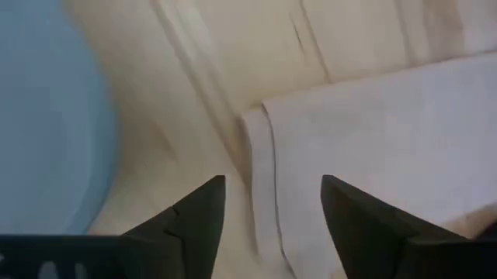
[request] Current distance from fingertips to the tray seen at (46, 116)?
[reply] 3.9 inches.
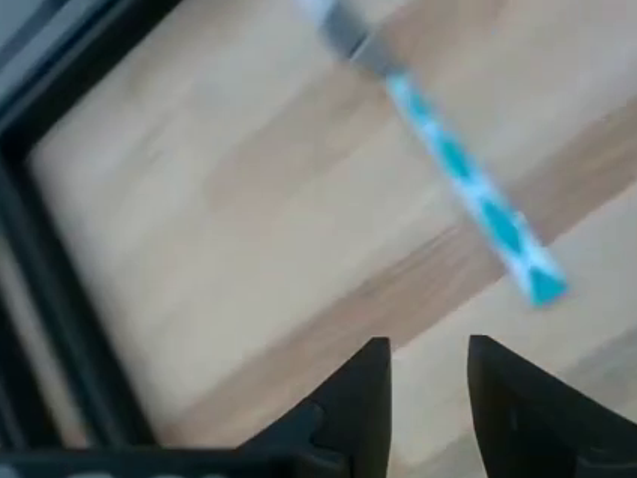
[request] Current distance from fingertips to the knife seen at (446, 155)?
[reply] 4.9 inches.
